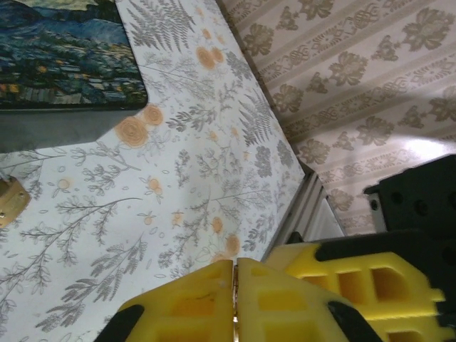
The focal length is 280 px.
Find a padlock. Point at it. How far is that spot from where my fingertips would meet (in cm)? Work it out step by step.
Where the fingertips would meet: pixel (235, 273), depth ≈ 9.4 cm
Padlock: pixel (15, 199), depth ≈ 19.7 cm
Forward = object depth − fingertip depth = 19.7 − 9.4 = 10.3 cm
Right of the fingertips ≈ -15.6 cm
Down from the fingertips ≈ -1.4 cm
Distance = √(forward² + right² + down²) = √(10.3² + (-15.6)² + (-1.4)²) = 18.7 cm
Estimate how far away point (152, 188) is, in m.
0.311
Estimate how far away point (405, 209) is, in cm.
12.1
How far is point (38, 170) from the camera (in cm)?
23.0
